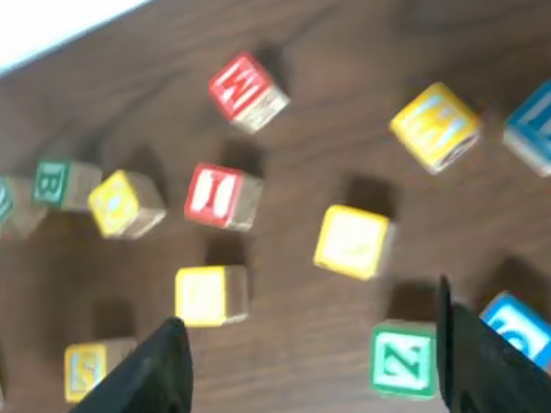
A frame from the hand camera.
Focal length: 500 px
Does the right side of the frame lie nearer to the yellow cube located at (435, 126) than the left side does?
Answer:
yes
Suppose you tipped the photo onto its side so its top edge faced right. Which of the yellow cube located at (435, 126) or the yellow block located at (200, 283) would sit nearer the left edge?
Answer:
the yellow block
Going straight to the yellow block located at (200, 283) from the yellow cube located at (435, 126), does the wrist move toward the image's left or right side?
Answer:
left
